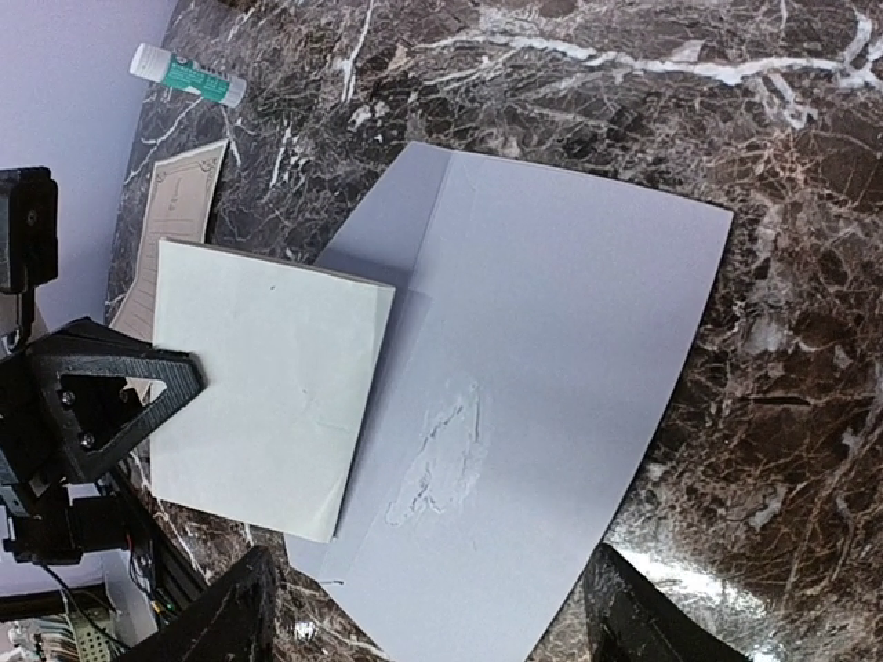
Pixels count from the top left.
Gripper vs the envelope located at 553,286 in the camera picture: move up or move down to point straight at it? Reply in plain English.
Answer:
The gripper should go up.
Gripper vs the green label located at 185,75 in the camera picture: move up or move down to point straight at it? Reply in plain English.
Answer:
The gripper should go up.
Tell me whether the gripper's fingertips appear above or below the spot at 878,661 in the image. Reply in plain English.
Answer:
The gripper's fingertips appear above the spot at 878,661 in the image.
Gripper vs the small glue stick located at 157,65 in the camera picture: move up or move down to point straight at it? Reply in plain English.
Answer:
The gripper should go up.
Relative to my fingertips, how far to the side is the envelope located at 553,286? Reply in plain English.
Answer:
1.6 inches right, more or less.
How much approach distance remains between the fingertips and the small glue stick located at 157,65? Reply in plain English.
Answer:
It's 9.5 inches.
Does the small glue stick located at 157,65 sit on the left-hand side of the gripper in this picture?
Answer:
yes
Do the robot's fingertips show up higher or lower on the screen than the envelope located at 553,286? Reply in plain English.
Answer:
The robot's fingertips are lower in the photo.
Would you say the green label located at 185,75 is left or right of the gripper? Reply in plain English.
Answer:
Hmm, left.
